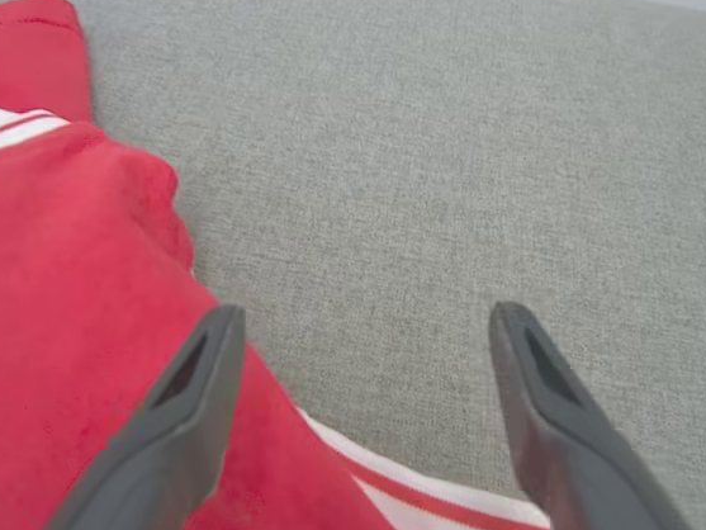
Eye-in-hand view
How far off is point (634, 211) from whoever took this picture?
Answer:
About 229 millimetres
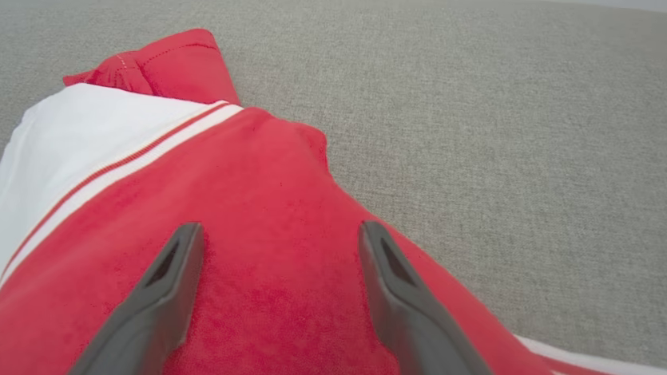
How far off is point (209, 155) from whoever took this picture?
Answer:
About 134 millimetres
